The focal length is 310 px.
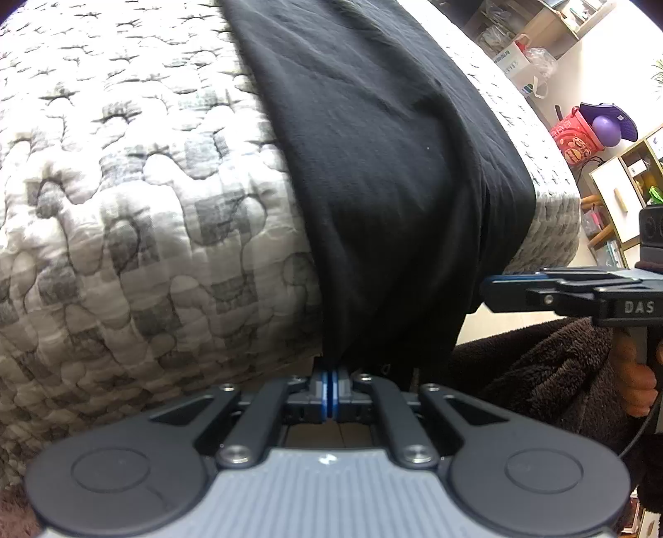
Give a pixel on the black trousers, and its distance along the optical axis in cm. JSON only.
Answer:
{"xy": [385, 165], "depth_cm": 11.9}

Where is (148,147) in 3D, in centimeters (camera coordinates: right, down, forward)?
(-6.6, -5.4, 9.2)

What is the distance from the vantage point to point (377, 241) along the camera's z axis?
0.119 metres

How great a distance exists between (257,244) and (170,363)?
0.230 ft

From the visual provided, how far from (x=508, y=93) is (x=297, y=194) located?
298 millimetres

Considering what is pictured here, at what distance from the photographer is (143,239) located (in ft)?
0.301

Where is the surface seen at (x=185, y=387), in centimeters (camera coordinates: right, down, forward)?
(-7.4, 5.0, 14.6)

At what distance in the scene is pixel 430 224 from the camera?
0.127m

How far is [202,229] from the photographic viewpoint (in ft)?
0.331

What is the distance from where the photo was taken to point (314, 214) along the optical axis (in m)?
0.111

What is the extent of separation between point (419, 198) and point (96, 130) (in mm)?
136

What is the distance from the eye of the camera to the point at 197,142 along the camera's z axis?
10.2cm

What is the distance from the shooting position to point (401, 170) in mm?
120

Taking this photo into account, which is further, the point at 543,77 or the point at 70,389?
the point at 543,77

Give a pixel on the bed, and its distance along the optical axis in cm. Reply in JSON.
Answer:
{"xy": [137, 198], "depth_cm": 8.9}

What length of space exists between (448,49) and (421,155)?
8.15 inches

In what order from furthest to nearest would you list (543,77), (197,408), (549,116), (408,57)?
(549,116) > (543,77) > (408,57) > (197,408)

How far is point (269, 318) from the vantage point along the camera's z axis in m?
0.135

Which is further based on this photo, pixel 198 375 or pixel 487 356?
pixel 487 356
